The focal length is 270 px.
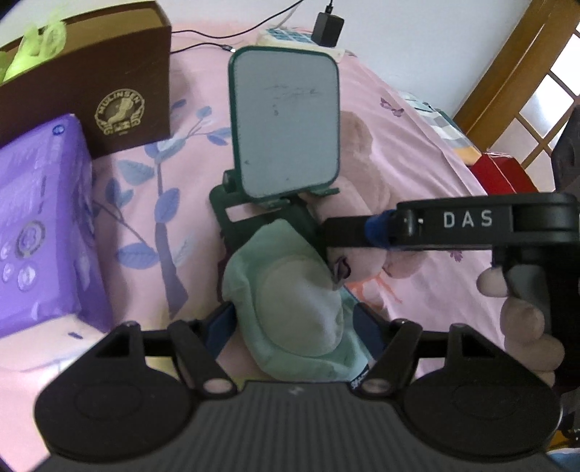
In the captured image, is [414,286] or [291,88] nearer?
[291,88]

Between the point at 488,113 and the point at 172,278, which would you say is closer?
the point at 172,278

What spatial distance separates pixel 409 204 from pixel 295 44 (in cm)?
45.5

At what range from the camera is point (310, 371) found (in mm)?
136

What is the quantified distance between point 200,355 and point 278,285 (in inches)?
3.19

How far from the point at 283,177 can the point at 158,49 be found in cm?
14.6

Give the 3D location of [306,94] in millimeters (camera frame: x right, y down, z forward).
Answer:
(4, -83, 137)

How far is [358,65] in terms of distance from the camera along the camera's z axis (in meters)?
0.491

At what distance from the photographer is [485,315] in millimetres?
224

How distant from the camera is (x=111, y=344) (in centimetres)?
7.2

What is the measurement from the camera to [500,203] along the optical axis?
0.080 m

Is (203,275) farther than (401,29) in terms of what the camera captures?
No

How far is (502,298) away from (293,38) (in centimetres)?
54.0

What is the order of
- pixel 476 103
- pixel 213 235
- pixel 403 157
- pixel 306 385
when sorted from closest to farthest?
pixel 306 385
pixel 213 235
pixel 403 157
pixel 476 103

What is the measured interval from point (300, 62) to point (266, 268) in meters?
0.121

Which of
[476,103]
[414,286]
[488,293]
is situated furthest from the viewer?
[476,103]

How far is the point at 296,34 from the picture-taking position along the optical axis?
431 millimetres

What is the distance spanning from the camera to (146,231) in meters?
0.170

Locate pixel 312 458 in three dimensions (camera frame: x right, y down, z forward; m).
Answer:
(0.002, 0.039, 0.037)

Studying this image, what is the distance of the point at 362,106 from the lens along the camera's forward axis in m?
0.372

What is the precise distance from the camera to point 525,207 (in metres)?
0.075

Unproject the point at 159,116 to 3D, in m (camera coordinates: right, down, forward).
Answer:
(-0.125, -0.111, 0.199)

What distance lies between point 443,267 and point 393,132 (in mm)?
219
